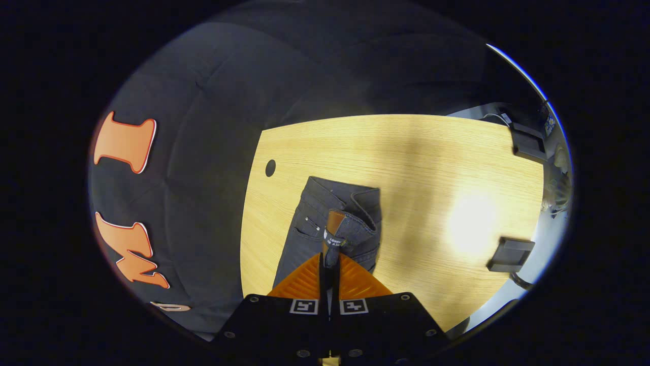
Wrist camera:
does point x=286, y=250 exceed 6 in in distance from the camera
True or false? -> true
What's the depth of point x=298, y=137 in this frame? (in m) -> About 0.409 m.
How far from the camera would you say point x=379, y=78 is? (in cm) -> Its depth is about 55.6 cm.
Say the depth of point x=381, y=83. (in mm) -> About 587 mm.
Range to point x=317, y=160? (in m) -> The camera is 0.354 m from point x=317, y=160.
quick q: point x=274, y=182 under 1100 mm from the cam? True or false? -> true
